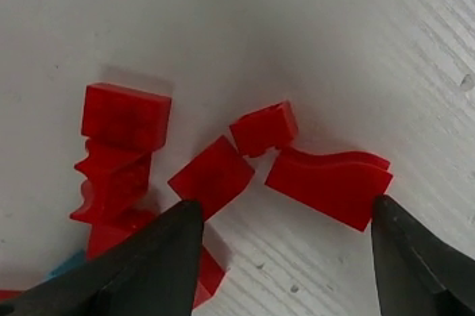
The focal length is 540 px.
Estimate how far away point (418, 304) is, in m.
0.086
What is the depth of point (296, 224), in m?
0.170
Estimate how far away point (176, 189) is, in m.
0.157
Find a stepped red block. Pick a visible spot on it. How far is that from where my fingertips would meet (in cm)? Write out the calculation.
Where the fingertips would meet: pixel (286, 209), depth ≈ 14.9 cm
Stepped red block: pixel (339, 184), depth ≈ 15.5 cm
Ahead = object depth - fingertip depth = 15.5 - 14.9 = 0.6 cm
Right of the fingertips ≈ 1.5 cm
Down from the fingertips ≈ -0.7 cm
Total distance = √(ahead² + right² + down²) = √(0.6² + 1.5² + (-0.7)²) = 1.8 cm
